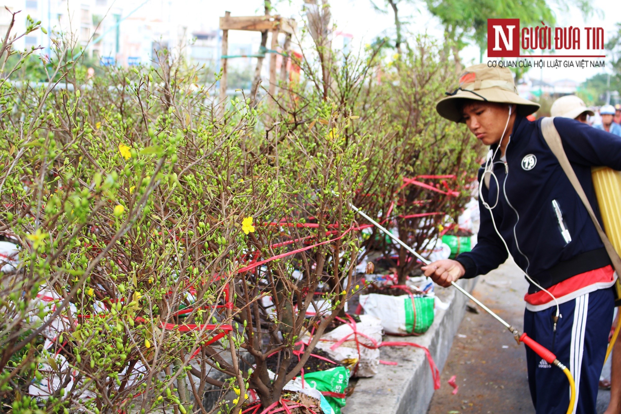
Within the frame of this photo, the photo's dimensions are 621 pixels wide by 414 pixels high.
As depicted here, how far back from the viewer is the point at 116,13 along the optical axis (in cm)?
1156

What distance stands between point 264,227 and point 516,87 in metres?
1.68

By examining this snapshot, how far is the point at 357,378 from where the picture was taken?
315 centimetres

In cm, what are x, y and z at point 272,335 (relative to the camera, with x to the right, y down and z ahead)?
(-16, 55, 233)

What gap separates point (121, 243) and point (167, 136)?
1.36 ft

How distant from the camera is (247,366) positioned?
2.84 metres

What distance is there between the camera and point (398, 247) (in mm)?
4406

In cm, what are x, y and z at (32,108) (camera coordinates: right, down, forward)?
(-144, -51, 281)

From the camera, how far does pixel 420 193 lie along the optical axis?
476 cm

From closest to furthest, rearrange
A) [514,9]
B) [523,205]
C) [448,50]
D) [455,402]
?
[523,205], [455,402], [448,50], [514,9]

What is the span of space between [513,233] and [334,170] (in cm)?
107

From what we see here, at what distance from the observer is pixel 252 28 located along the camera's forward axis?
5234 millimetres

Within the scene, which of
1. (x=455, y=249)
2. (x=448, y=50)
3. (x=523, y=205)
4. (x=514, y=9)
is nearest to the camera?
(x=523, y=205)

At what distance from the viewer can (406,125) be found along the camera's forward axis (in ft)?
14.9

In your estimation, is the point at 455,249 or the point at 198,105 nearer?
the point at 198,105

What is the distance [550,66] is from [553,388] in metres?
4.42

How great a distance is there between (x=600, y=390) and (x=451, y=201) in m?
1.99

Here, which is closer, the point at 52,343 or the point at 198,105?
the point at 52,343

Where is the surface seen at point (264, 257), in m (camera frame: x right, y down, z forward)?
(-0.19, 0.21, 2.20)

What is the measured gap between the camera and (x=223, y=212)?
1.72 m

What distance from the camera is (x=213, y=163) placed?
1895 millimetres

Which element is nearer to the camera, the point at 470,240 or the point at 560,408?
the point at 560,408

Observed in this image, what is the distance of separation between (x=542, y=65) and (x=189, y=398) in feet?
17.9
